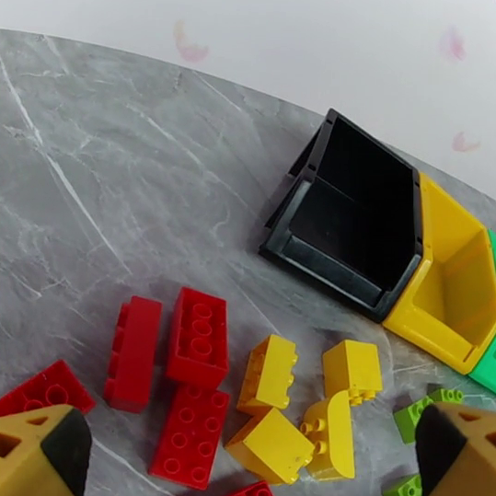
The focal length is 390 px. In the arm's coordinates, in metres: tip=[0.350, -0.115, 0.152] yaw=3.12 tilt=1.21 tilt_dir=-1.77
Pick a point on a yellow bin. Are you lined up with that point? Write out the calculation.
Yellow bin: at (448, 310)
Spot straight below the gripper: (157, 464)
Error right in the picture: about 0.303 m
Error up in the picture: about 0.168 m
Picture right, in the arm's axes = (cos(yaw), sin(yaw)) = (cos(3.12), sin(3.12)) = (-1.000, 0.022)
Picture up, in the arm's axes = (-sin(yaw), cos(yaw)) = (-0.022, -1.000)
Move = error right * picture right + error up * picture up = 0.303 * (-1.000, 0.022) + 0.168 * (-0.022, -1.000) = (-0.307, -0.161) m
New position = tip + move = (0.350, -0.115) + (-0.307, -0.161) = (0.043, -0.276) m
Length of the move = sqrt((-0.307)^2 + (-0.161)^2) = 0.347 m
Lined up (within 0.02 m)? 0.347 >= 0.02, so no
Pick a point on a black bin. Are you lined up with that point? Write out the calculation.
Black bin: at (346, 224)
Spot straight below the gripper: (157, 464)
Error right in the picture: about 0.173 m
Error up in the picture: about 0.249 m
Picture right, in the arm's axes = (cos(yaw), sin(yaw)) = (cos(3.12), sin(3.12)) = (-1.000, 0.022)
Picture up, in the arm's axes = (-sin(yaw), cos(yaw)) = (-0.022, -1.000)
Move = error right * picture right + error up * picture up = 0.173 * (-1.000, 0.022) + 0.249 * (-0.022, -1.000) = (-0.178, -0.245) m
New position = tip + move = (0.350, -0.115) + (-0.178, -0.245) = (0.172, -0.360) m
Length of the move = sqrt((-0.178)^2 + (-0.245)^2) = 0.303 m
Lined up (within 0.02 m)? 0.303 >= 0.02, so no
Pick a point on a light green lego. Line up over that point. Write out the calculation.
Light green lego: at (408, 417)
Spot straight below the gripper: (157, 464)
Error right in the picture: about 0.200 m
Error up in the picture: about 0.042 m
Picture right, in the arm's axes = (cos(yaw), sin(yaw)) = (cos(3.12), sin(3.12)) = (-1.000, 0.022)
Picture up, in the arm's axes = (-sin(yaw), cos(yaw)) = (-0.022, -1.000)
Move = error right * picture right + error up * picture up = 0.200 * (-1.000, 0.022) + 0.042 * (-0.022, -1.000) = (-0.201, -0.038) m
New position = tip + move = (0.350, -0.115) + (-0.201, -0.038) = (0.149, -0.153) m
Length of the move = sqrt((-0.201)^2 + (-0.038)^2) = 0.205 m
Lined up before the move (within 0.02 m)? 0.205 >= 0.02, so no
